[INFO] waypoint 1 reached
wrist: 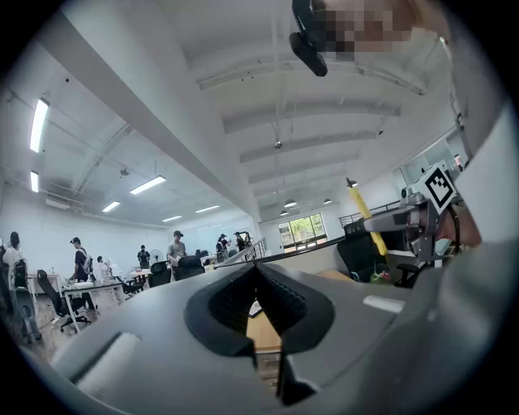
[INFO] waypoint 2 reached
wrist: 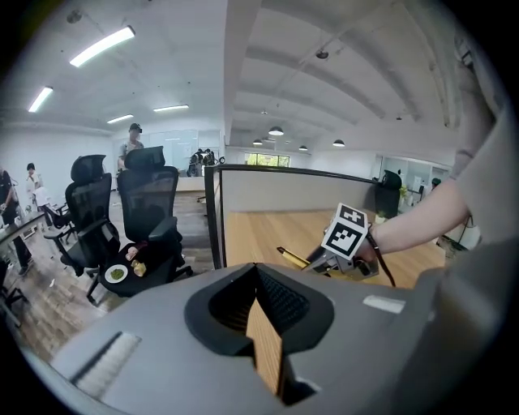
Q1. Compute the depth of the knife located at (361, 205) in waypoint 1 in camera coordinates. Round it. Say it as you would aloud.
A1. twenty centimetres

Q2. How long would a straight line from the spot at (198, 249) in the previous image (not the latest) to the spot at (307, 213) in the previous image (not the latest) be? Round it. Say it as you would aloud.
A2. six hundred thirty-two centimetres

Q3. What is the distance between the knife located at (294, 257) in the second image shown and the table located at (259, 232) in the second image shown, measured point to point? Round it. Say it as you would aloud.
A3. twenty-two centimetres

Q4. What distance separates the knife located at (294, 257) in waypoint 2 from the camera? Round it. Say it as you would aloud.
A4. thirty-one centimetres

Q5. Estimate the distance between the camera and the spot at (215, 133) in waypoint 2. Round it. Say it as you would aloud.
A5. four hundred fifty-five centimetres

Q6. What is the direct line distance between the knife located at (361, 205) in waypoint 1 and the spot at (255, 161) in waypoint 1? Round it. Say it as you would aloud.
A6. four hundred thirty-four centimetres

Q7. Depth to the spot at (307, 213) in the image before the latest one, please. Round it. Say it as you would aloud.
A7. six hundred sixty-four centimetres

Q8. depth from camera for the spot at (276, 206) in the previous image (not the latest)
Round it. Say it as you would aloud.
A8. six hundred ninety-three centimetres

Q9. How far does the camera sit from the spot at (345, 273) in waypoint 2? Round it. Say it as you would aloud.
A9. twenty-four centimetres

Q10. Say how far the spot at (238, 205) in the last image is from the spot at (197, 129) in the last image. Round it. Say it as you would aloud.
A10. five hundred twenty-eight centimetres

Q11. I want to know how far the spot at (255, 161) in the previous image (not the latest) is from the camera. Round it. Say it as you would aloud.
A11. four hundred twenty-two centimetres

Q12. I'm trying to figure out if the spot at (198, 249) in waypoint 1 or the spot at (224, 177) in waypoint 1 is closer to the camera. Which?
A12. the spot at (224, 177) in waypoint 1

